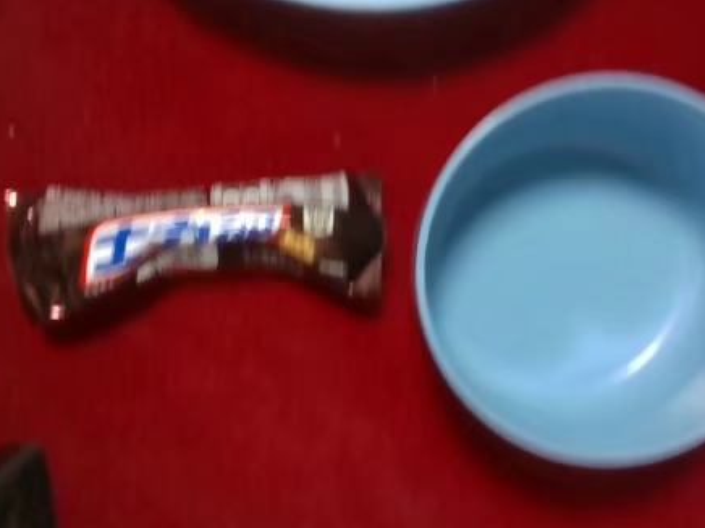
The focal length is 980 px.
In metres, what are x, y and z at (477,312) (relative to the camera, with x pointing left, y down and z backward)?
(-0.042, 0.016, -0.327)

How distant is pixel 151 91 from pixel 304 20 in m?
0.055

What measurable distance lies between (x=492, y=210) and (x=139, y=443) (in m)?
0.139

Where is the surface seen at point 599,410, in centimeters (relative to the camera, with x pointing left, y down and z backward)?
(-8.0, 4.8, -31.7)

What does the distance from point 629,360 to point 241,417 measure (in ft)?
0.430

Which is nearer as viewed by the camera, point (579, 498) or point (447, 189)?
point (447, 189)

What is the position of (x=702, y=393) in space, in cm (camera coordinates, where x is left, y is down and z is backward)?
(-10.6, 3.9, -29.7)

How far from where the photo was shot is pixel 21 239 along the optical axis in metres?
0.313

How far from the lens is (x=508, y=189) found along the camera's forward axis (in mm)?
325

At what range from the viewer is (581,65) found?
0.331 meters

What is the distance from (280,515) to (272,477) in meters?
0.013

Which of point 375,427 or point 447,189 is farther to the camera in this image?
point 375,427

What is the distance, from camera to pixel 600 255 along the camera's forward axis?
0.329 metres

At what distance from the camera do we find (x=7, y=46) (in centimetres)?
32.0

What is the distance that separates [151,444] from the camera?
32.7 cm

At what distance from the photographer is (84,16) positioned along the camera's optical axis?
0.321 metres

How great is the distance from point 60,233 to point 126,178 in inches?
1.14

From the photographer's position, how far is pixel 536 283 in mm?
328

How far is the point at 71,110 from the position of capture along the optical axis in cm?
32.2

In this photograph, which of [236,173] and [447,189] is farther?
[236,173]

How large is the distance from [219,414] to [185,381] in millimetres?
15
